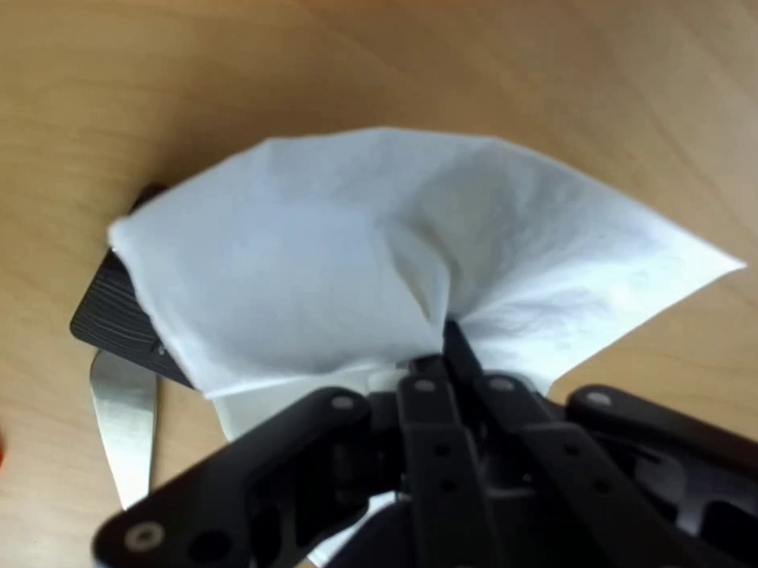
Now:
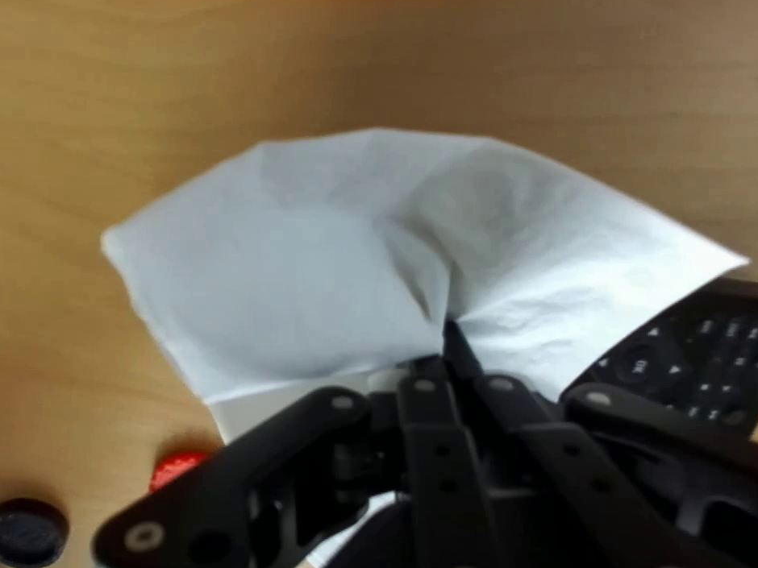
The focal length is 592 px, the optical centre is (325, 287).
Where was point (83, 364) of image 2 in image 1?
out of view
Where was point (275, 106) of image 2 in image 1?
[45, 107]
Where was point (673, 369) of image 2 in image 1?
hidden
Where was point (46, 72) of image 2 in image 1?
out of view
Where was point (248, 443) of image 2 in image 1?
on the gripper
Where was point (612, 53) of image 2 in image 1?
[369, 112]
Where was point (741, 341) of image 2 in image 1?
hidden
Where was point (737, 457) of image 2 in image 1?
on the gripper
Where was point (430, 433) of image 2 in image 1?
on the gripper
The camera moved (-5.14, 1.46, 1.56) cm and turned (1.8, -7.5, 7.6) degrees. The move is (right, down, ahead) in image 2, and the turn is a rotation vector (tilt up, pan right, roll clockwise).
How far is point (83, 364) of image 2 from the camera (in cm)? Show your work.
In image 1: out of view, so can't triangulate
Depth by eye ≈ 20.8 cm
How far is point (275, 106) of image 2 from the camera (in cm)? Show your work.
In image 1: (45, 107)
Lens distortion: small
Corrected for the turn = (45, 107) rotated by (-1.8, 7.5, -7.6) degrees = (118, 167)
Shift in x = 118 - 275 = -157 px
Pixels from centre = 118 - 325 = -207 px
Depth = (focal length * move right - pixels from centre * move ahead) / shift = (592 * (-5.14) - (-207) * 1.56) / (-157) = (-3042.88 - (-322.92)) / (-157) = -2719.96 / (-157) = 17.3 cm
